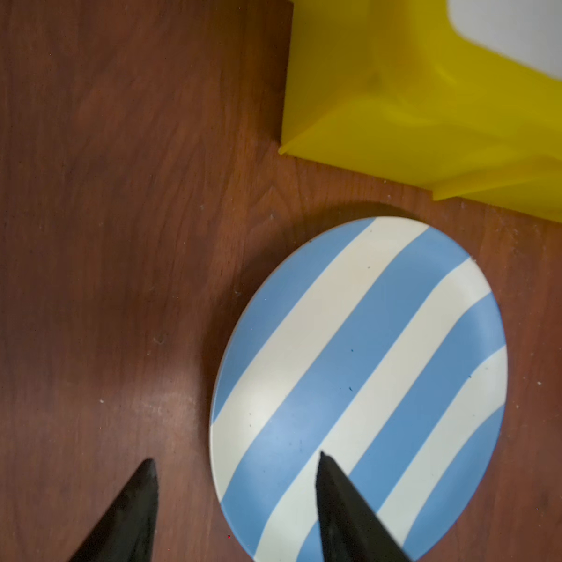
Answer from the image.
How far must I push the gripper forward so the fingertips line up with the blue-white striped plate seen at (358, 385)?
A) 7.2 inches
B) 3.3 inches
B) 3.3 inches
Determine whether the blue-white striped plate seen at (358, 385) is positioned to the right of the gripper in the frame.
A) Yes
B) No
A) Yes
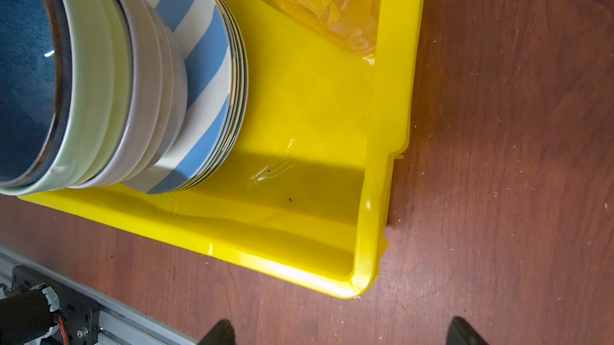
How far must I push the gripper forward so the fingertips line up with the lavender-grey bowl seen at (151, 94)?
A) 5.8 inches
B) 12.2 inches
A) 5.8 inches
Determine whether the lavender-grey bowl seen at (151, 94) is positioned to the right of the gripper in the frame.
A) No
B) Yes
A) No
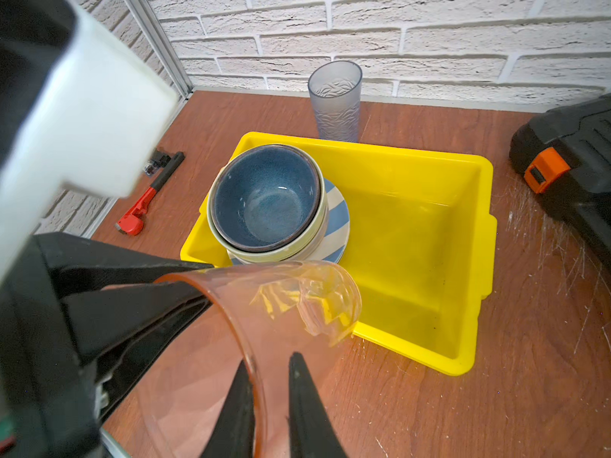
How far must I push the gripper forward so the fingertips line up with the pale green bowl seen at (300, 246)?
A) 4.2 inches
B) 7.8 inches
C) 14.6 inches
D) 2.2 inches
B) 7.8 inches
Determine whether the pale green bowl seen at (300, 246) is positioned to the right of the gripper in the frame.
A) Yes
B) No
A) Yes
